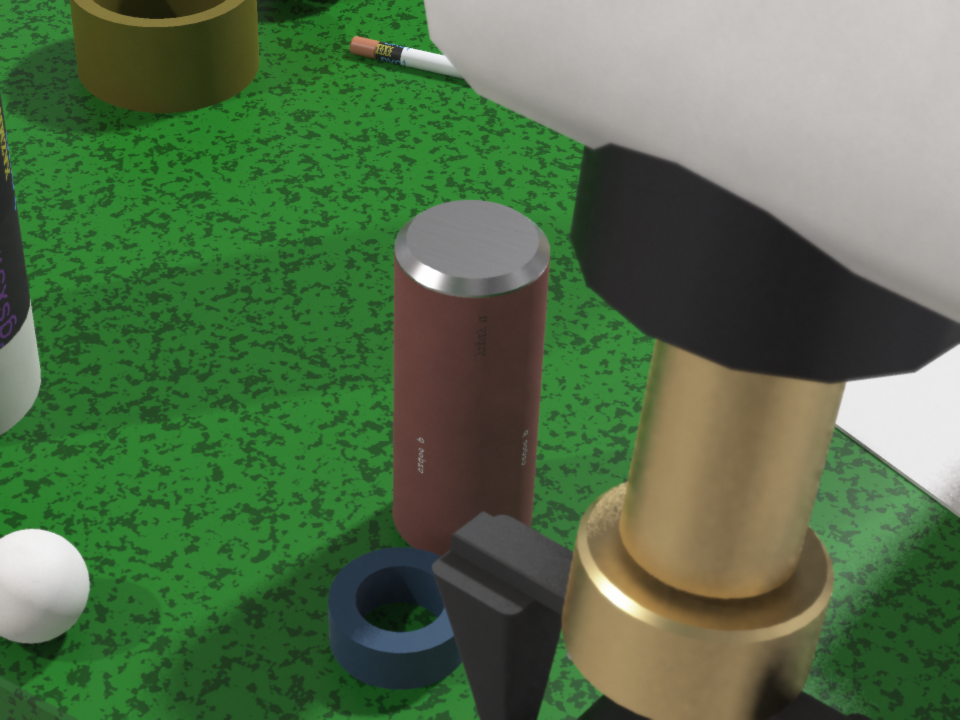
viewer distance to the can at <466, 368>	67 cm
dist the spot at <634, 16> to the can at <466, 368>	34 cm
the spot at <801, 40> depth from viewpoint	31 cm
